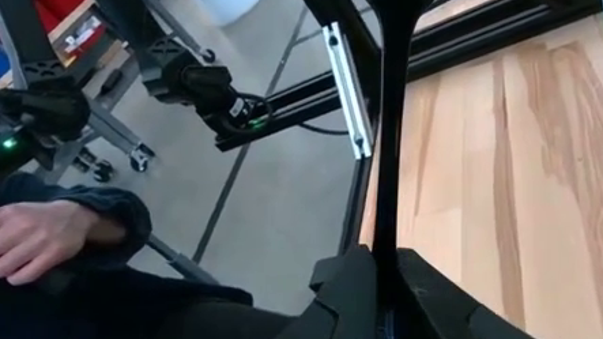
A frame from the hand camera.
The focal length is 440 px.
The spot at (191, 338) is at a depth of 30 inches.
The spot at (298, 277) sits 62 inches from the camera.
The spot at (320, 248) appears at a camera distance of 63 inches.
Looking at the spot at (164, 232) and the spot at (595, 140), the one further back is the spot at (164, 232).
